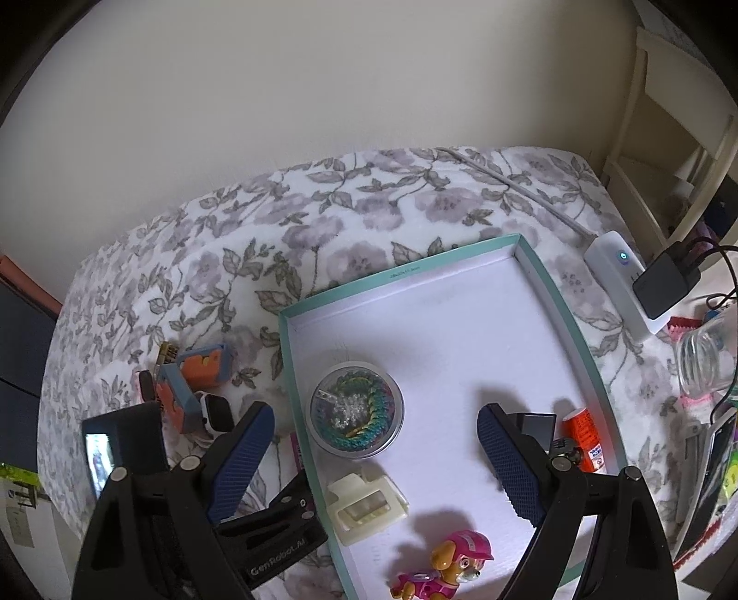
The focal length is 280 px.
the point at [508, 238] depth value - 23 centimeters
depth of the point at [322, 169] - 35 centimeters
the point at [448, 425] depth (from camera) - 20 centimeters
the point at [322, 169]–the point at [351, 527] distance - 41 centimeters
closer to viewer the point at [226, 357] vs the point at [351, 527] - The point at [351, 527]
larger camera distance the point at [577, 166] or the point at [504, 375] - The point at [577, 166]
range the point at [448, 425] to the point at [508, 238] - 17 centimeters
